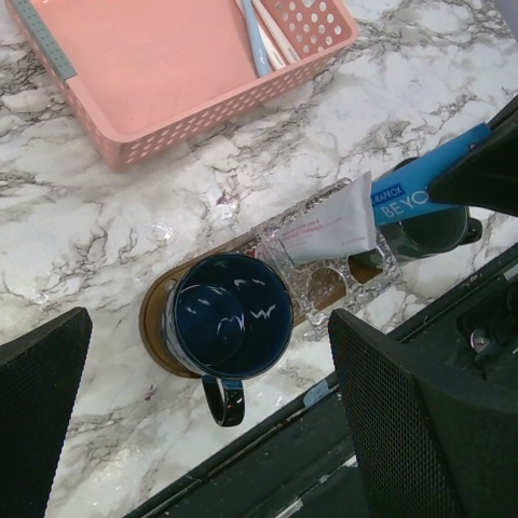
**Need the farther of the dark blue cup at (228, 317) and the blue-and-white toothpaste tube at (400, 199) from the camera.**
dark blue cup

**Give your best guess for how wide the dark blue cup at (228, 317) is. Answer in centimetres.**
9

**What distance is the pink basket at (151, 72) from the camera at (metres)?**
0.43

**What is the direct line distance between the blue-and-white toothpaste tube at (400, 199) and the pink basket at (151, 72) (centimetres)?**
30

